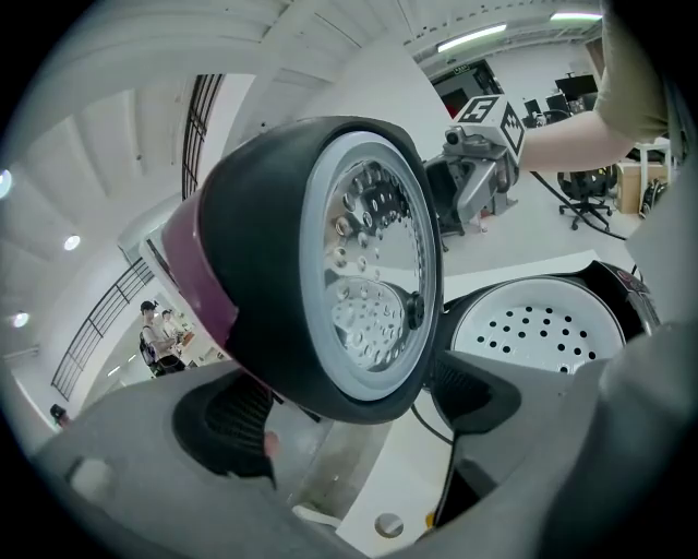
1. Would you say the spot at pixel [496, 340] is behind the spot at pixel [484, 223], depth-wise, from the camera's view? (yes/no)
No
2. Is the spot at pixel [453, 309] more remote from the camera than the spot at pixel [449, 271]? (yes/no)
No
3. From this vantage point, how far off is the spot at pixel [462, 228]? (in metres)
1.87 m
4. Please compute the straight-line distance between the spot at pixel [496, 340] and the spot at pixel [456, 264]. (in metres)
1.67 m
